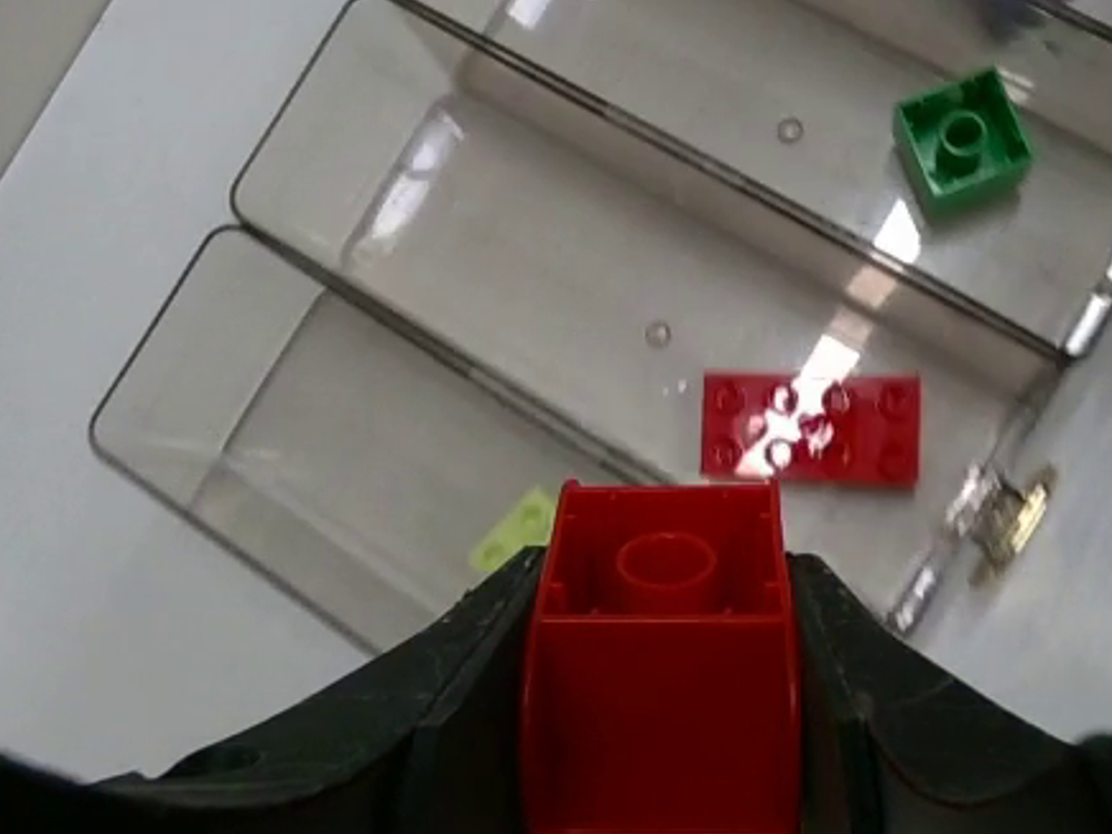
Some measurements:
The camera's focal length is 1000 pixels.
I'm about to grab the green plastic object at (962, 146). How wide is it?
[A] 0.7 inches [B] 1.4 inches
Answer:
B
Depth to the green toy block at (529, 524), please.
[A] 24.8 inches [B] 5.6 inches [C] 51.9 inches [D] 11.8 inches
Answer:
D
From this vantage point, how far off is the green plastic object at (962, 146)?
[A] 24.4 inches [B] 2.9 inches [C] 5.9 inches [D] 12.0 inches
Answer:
D
